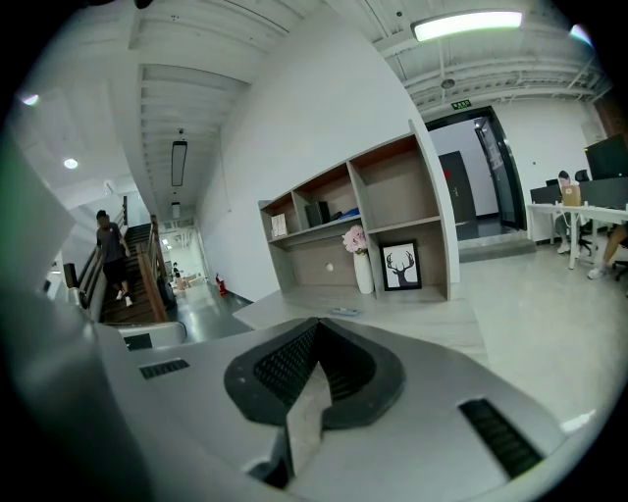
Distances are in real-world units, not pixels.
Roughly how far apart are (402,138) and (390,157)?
138 mm

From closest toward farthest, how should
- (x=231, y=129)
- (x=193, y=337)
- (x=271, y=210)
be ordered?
(x=271, y=210), (x=193, y=337), (x=231, y=129)

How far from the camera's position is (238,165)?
4.262ft

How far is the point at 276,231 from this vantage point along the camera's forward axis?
0.882 meters

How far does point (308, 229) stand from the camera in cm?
67.2

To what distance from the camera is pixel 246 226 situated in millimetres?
1409

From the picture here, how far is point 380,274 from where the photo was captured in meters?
0.572

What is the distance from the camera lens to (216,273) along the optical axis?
2.886m

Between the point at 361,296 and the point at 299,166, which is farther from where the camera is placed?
the point at 299,166

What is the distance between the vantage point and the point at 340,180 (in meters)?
0.670

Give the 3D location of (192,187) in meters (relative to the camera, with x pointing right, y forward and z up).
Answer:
(-2.985, 2.735, 1.403)

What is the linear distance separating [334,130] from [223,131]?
189.7cm

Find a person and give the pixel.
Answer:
(111,246)

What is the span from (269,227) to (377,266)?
66.7 centimetres

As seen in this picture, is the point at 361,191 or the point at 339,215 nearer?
the point at 361,191

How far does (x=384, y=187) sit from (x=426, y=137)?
26.2 cm

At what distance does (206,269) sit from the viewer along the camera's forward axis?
11.171 feet

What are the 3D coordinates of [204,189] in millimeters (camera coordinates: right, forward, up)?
(-2248, 2376, 1126)
